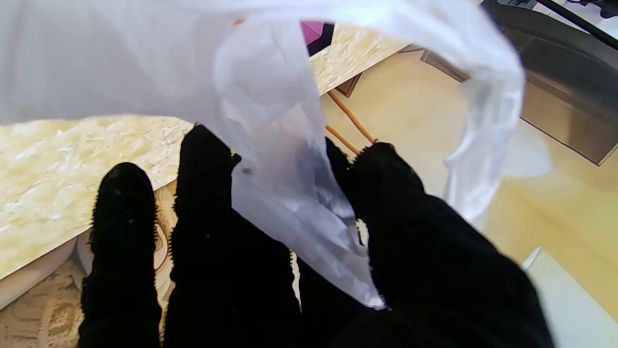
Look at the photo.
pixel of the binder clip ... binder clip not found
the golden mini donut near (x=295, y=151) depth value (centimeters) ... golden mini donut not visible
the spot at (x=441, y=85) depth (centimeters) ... 67.3
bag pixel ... (x=284, y=208)
